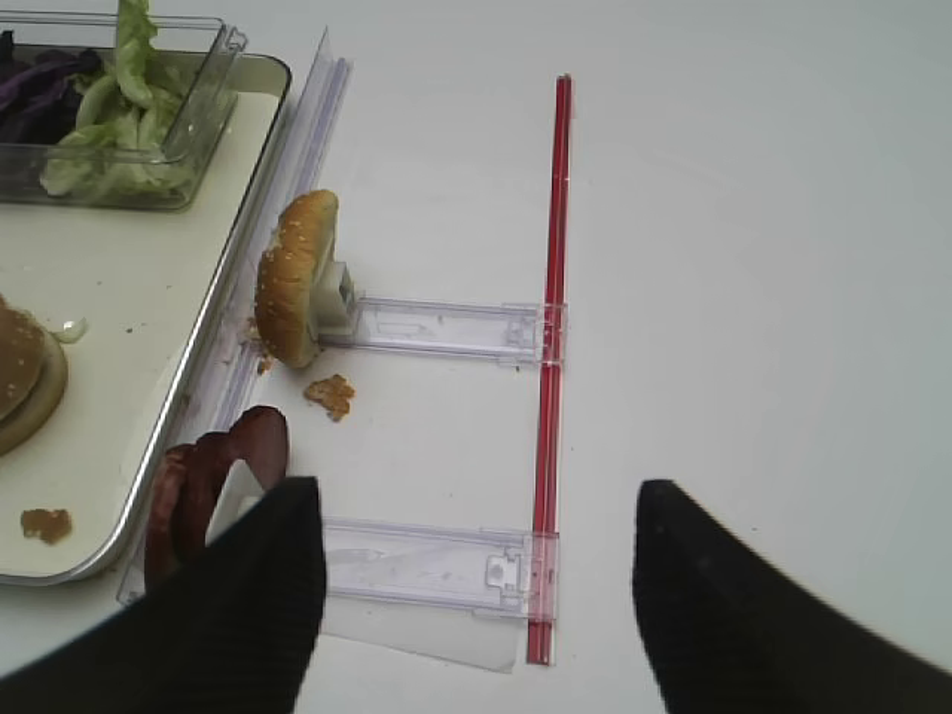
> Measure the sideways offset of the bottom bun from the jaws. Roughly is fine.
left 218 mm
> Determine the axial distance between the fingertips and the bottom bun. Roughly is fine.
222 mm
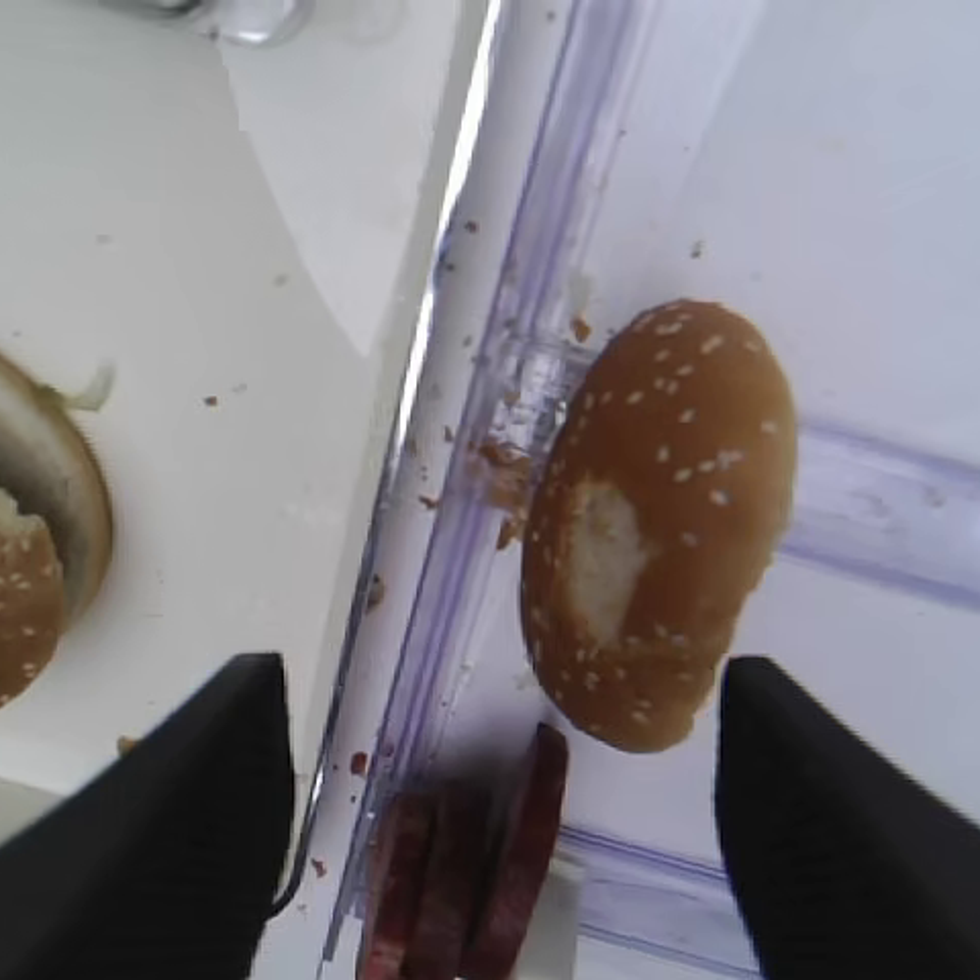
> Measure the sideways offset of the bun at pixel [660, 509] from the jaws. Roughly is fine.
right 25 mm
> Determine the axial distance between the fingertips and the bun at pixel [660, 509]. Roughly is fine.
45 mm
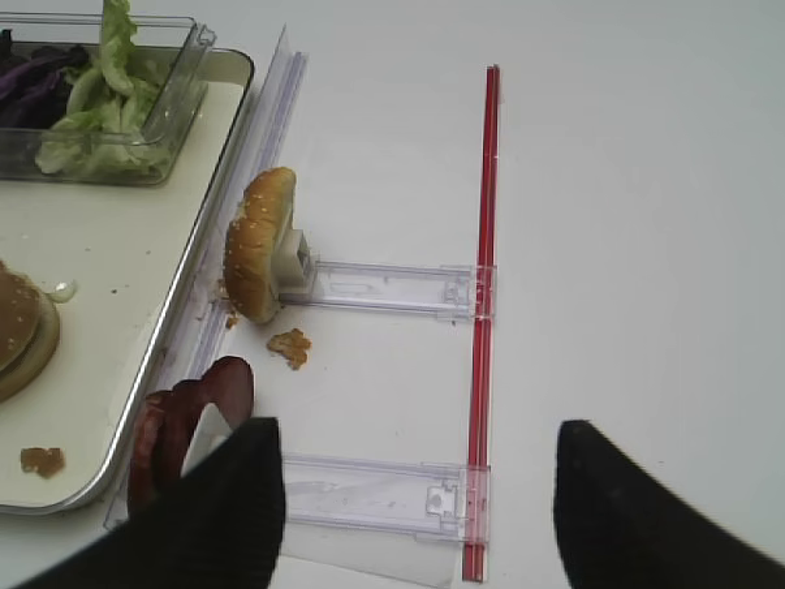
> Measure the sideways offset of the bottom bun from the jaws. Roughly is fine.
left 218 mm
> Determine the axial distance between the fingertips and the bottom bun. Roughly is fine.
223 mm
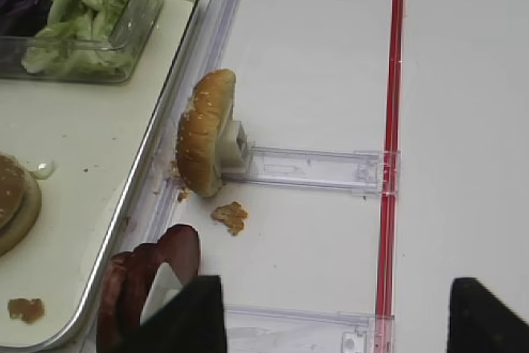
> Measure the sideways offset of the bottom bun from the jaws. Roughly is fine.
left 218 mm
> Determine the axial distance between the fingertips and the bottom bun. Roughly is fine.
222 mm
